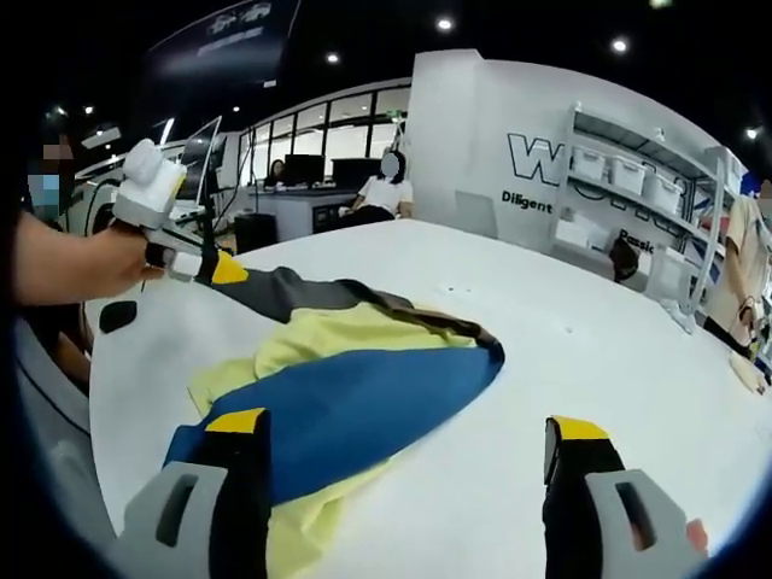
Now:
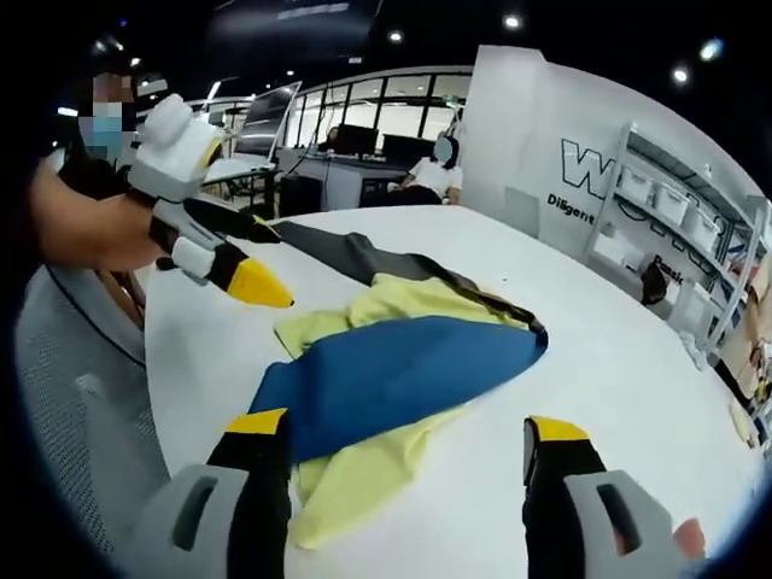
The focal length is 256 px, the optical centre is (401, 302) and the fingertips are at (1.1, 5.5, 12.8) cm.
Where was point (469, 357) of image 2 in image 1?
[402, 393]
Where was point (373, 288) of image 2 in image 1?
[285, 329]
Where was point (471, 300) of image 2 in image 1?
[406, 322]
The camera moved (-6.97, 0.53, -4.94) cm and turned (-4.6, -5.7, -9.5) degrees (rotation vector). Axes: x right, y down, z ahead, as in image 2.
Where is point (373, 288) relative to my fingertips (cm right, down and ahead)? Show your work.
Match in image 1: (285, 329)
Lens distortion: too large to triangulate
Depth by eye ≈ 32.0 cm
Right of the camera = (x − centre x) × depth ÷ focal length = (373 − 401) × 32.0 ÷ 256 = -3.5 cm
Down from the camera = (y − centre y) × depth ÷ focal length = (288 − 302) × 32.0 ÷ 256 = -1.8 cm
Offset = (right, down, depth) − fingertips = (-3.5, -1.8, 32.0) − (1.1, 5.5, 12.8) = (-4.6, -7.3, 19.2) cm
Is that point where the fingertips would close? no
